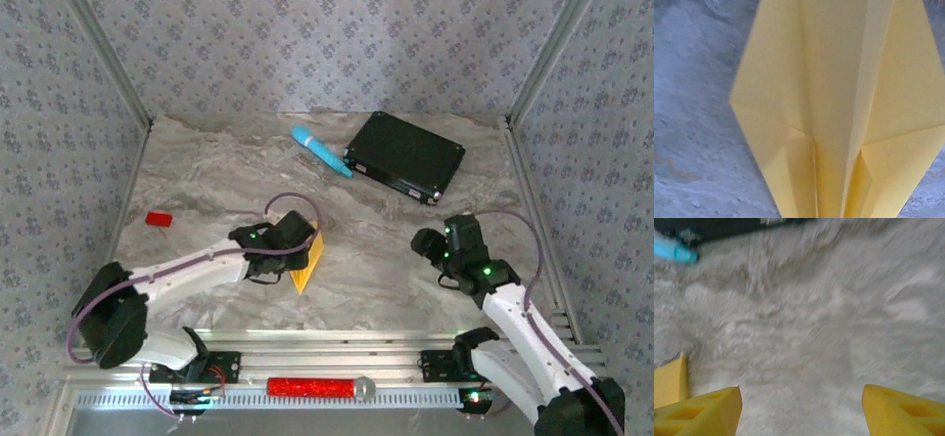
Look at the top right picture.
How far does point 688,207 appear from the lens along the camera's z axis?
0.163 m

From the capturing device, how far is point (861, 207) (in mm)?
152

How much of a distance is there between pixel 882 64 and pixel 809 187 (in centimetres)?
7.9

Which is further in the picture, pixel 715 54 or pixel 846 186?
pixel 715 54

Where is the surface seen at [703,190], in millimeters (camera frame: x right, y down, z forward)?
(-53, 46, 165)

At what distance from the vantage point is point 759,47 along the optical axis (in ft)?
0.501

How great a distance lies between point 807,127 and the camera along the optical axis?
16.0cm

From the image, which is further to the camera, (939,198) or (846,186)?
(939,198)

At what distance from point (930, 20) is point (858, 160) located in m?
0.100

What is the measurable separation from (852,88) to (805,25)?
0.146ft

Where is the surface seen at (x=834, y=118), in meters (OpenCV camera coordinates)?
(0.018, 0.005, 0.153)

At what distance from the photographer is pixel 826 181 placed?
0.155m

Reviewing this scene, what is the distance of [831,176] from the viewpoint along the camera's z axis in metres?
0.153

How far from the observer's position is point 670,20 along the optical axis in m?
0.171

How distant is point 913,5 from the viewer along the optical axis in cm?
16.9

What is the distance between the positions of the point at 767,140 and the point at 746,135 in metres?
0.011

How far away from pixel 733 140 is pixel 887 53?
98 millimetres

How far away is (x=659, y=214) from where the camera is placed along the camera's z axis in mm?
162

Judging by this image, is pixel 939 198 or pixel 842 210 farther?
pixel 939 198

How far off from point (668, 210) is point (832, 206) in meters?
0.091

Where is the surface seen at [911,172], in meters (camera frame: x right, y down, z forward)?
(0.060, 0.035, 0.156)
